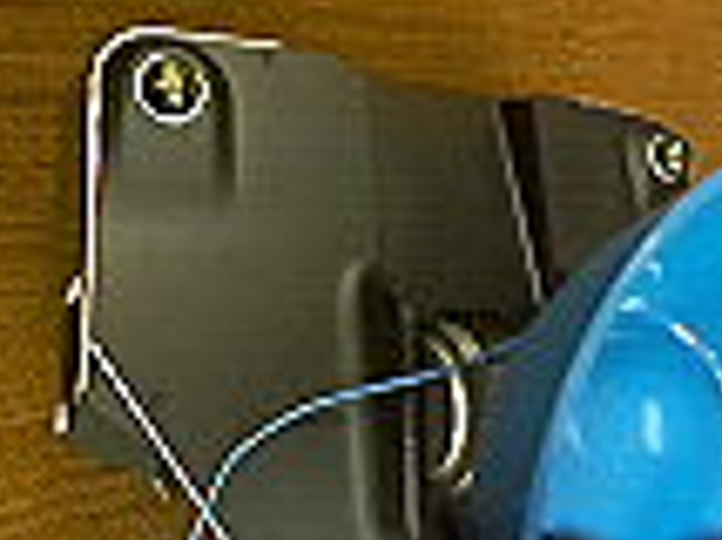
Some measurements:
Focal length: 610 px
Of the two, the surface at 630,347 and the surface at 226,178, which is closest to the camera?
The surface at 630,347 is the nearer one.

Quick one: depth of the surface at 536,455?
The depth is 4.8 inches.

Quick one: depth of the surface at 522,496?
I'd say 4.8 inches.

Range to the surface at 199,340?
It's roughly 17.1 inches from the lens.

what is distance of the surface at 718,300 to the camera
Depth: 6.5 inches.

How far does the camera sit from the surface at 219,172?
It's roughly 18.4 inches from the lens.

